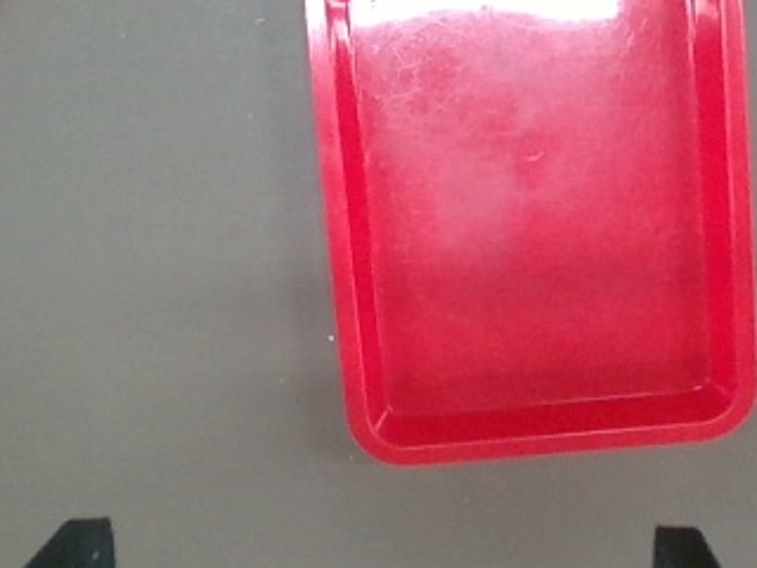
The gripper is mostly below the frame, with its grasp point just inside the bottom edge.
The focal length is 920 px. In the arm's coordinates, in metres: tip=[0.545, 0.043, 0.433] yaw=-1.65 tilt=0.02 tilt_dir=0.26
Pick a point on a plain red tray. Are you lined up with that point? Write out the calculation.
Plain red tray: pixel (533, 84)
Spot straight below the gripper: (435, 241)
Offset right in the image: about 0.064 m
Offset up in the image: about 0.101 m
Image right, in the arm's axes = (cos(yaw), sin(yaw)) = (cos(-1.65), sin(-1.65)) = (-0.079, -0.997)
Image up, in the arm's axes = (-sin(yaw), cos(yaw)) = (0.997, -0.079)
Move = offset right * image right + offset up * image up = 0.064 * (-0.079, -0.997) + 0.101 * (0.997, -0.079) = (0.096, -0.072) m
Goal = tip + move = (0.545, 0.043) + (0.096, -0.072) = (0.641, -0.029) m
Length of the move = sqrt(0.096^2 + (-0.072)^2) = 0.120 m
Lined up (within 0.02 m)? 0.120 >= 0.02, so no
